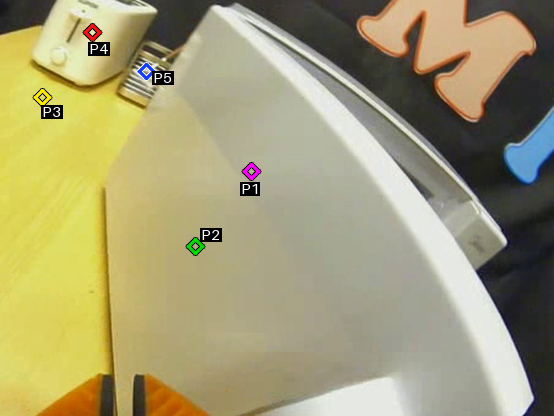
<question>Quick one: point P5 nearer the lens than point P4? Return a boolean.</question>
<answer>False</answer>
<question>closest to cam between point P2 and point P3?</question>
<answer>point P2</answer>
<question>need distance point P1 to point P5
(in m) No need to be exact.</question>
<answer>0.49</answer>
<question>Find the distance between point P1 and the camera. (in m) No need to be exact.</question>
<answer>0.20</answer>
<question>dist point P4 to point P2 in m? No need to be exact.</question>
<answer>0.44</answer>
